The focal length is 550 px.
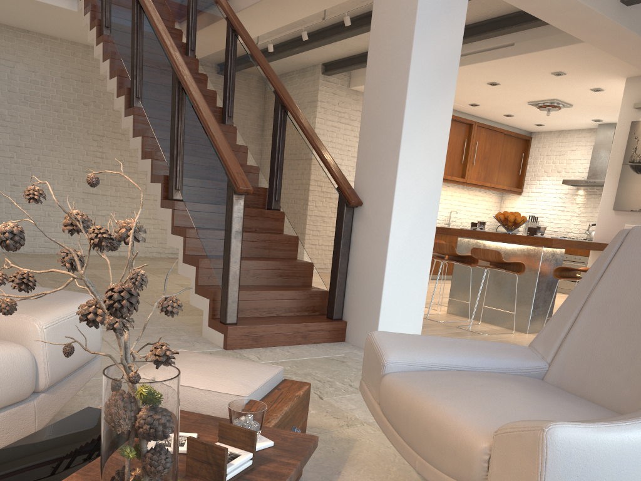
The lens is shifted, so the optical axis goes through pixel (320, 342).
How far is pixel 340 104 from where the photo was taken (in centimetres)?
823

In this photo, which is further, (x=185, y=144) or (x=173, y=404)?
(x=185, y=144)

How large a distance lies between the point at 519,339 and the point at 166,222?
5969mm

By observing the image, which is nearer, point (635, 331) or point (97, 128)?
point (635, 331)

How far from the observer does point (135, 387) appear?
31.5 inches

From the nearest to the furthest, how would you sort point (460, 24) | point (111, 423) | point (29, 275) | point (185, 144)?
point (111, 423)
point (29, 275)
point (460, 24)
point (185, 144)

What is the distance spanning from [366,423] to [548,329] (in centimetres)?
92

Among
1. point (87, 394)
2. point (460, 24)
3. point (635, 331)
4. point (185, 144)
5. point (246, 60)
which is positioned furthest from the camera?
point (246, 60)

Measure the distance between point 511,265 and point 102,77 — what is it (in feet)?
20.5

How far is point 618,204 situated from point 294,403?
6275 mm

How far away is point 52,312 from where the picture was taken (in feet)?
6.51

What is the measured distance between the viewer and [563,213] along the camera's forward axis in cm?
992

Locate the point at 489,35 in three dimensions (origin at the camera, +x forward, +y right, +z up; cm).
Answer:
(568, 176, 319)

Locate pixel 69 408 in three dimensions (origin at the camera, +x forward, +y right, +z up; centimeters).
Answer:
(238, -110, -29)

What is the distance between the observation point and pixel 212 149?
3689 millimetres

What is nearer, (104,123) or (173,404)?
(173,404)

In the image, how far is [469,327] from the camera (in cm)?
511

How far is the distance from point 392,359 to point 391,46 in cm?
263

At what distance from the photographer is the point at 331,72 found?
7.80 metres

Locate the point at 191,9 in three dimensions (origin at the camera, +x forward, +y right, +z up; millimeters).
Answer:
(5848, -1378, 3569)

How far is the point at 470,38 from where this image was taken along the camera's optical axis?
19.1 ft

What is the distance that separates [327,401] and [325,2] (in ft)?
13.8

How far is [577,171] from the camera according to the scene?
9.67 m
